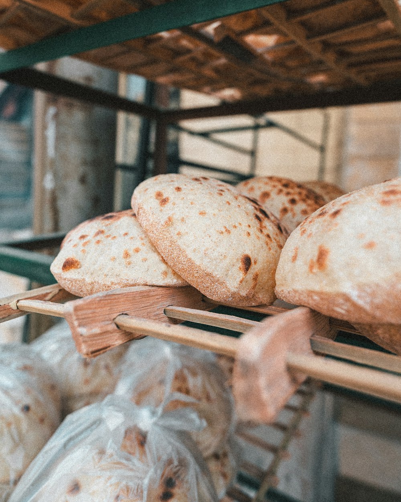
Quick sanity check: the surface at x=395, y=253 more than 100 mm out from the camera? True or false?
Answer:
True
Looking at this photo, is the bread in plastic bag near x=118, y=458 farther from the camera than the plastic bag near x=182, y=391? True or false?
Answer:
False
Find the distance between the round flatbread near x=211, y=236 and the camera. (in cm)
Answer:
Approximately 41.9 cm
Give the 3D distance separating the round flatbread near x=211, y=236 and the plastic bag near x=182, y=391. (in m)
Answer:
Approximately 0.272 m
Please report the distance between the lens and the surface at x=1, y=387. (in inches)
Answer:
Approximately 21.1 in
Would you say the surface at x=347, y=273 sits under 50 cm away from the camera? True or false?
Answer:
True
